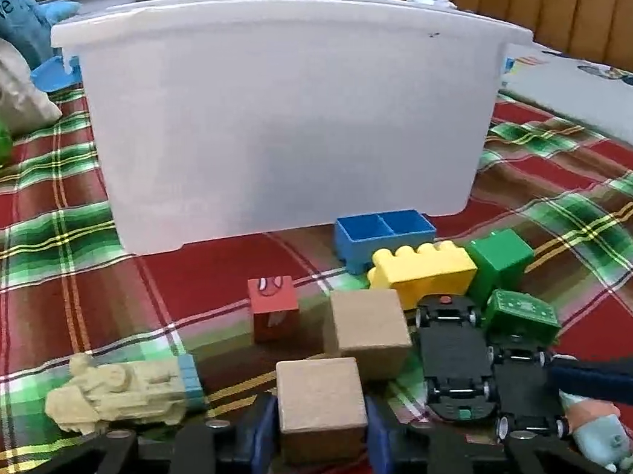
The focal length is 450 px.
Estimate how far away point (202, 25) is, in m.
0.169
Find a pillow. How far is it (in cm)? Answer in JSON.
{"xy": [623, 110], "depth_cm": 49.0}
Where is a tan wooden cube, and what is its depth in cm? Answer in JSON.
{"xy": [321, 409], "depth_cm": 13.3}
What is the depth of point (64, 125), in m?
0.465
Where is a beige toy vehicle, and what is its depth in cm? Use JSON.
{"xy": [121, 397], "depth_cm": 15.1}
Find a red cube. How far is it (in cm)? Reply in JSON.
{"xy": [273, 300], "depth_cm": 19.0}
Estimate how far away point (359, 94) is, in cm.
22.1
